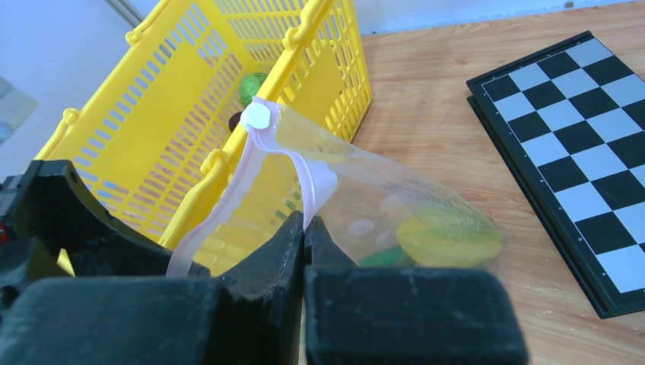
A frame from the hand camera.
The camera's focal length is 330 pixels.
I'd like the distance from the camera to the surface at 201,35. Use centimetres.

56

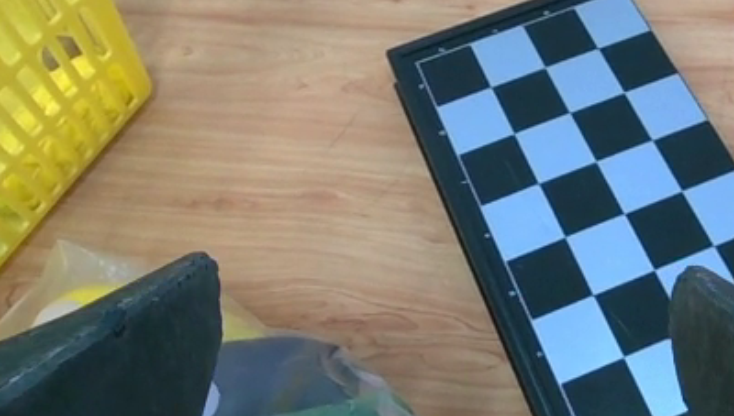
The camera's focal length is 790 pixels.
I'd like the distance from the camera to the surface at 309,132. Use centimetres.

52

